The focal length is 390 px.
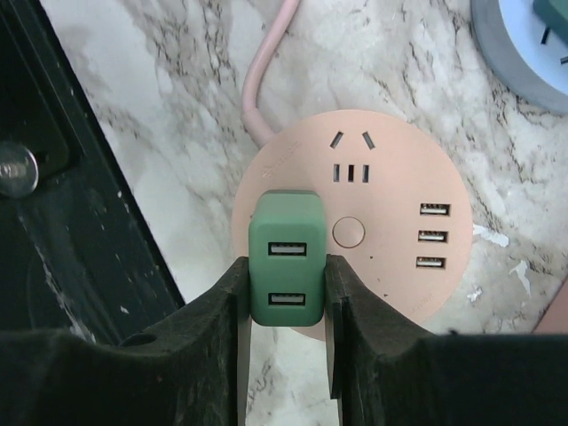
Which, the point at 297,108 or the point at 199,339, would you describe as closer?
the point at 199,339

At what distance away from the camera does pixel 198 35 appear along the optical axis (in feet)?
0.620

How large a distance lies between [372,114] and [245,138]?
7.5cm

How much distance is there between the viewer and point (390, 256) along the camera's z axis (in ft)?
0.503

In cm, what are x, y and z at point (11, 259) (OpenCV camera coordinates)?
(-15.5, 2.7, 22.8)

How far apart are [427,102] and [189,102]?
0.383 feet

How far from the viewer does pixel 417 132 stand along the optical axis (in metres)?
0.141

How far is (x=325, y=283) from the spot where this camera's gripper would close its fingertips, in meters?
0.025

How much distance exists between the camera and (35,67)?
7.97 inches

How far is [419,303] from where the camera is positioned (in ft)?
0.505

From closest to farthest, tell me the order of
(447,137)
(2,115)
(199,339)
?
1. (199,339)
2. (447,137)
3. (2,115)

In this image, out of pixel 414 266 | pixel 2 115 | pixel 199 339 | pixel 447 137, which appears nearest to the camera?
pixel 199 339

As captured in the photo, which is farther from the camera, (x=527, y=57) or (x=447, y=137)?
(x=447, y=137)

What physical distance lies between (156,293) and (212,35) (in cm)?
14.0

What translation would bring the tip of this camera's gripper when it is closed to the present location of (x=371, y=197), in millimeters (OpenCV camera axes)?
(31, -25, 0)

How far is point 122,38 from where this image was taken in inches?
7.71

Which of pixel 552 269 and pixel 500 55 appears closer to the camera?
pixel 500 55

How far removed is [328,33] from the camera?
180 mm

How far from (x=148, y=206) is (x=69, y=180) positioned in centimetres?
4.6

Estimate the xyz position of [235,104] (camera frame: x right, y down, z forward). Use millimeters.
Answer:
(-24, -54, 193)

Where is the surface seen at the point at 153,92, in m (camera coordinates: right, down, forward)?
(-0.066, -0.061, 0.199)

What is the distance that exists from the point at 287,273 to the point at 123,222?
127 millimetres

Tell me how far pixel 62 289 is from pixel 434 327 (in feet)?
0.687

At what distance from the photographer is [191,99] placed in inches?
7.73

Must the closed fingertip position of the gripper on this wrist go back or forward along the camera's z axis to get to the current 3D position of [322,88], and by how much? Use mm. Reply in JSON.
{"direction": "forward", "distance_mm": 36}

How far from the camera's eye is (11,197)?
0.721ft

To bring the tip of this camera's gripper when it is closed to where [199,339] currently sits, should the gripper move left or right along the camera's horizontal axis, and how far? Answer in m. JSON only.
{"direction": "left", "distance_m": 0.019}
